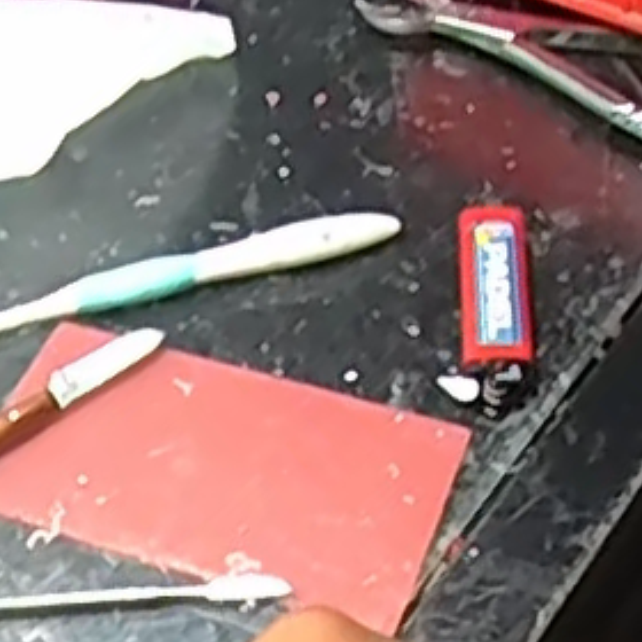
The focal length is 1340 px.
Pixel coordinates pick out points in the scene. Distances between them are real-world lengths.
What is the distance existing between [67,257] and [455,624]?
0.196 m

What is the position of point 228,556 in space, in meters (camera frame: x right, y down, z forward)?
(-0.027, 0.069, 0.388)

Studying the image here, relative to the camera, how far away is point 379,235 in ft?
1.521

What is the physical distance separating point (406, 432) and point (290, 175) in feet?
0.412

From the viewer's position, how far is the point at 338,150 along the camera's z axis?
1.642 feet

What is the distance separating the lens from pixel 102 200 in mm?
493

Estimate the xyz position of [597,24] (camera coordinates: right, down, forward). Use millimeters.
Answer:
(107, -115, 525)

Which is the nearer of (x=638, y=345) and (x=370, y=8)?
(x=638, y=345)

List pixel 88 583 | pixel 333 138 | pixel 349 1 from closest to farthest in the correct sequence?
pixel 88 583, pixel 333 138, pixel 349 1

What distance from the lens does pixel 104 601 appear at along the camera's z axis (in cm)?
38.1

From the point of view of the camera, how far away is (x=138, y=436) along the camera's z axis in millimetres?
419

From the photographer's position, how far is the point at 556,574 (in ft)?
1.257

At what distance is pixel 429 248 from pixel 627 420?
0.311 feet

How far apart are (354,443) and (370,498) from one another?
21 mm

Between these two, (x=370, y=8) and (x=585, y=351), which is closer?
(x=585, y=351)

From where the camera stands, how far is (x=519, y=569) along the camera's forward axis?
38.4 centimetres

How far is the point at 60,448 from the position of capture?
0.417m

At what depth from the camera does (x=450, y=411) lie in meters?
0.422

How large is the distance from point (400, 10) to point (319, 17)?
33 mm

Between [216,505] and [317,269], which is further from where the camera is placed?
[317,269]

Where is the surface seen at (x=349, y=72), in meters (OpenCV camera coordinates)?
(0.011, -0.098, 0.530)

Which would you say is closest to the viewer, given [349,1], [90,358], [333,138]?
[90,358]

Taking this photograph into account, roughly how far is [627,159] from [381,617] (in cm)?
20.8
